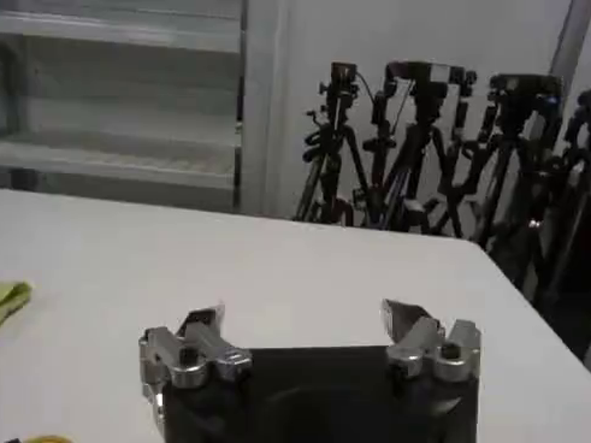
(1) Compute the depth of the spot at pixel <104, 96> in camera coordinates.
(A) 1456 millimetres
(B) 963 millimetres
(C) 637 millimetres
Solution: (A) 1456 millimetres
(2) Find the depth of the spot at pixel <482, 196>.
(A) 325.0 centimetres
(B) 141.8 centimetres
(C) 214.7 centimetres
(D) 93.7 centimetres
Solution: (B) 141.8 centimetres
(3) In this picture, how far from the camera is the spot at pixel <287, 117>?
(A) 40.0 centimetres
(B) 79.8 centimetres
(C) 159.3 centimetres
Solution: (C) 159.3 centimetres
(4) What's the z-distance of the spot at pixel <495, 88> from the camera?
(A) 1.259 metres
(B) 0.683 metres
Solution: (A) 1.259 metres
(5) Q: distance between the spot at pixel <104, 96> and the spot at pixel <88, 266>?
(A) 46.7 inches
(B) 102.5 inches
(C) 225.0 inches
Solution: (A) 46.7 inches
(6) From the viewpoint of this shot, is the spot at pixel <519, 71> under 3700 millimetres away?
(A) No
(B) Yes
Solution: (B) Yes
